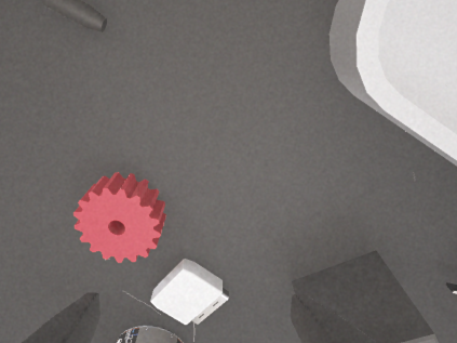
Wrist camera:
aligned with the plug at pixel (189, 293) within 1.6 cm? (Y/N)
N.
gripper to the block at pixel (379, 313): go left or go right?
right
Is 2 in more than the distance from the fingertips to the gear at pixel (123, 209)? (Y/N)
N.
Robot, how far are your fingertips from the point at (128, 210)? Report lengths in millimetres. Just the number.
64
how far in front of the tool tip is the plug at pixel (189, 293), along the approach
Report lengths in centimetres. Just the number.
7.1
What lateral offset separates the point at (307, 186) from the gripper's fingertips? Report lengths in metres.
right: 0.059
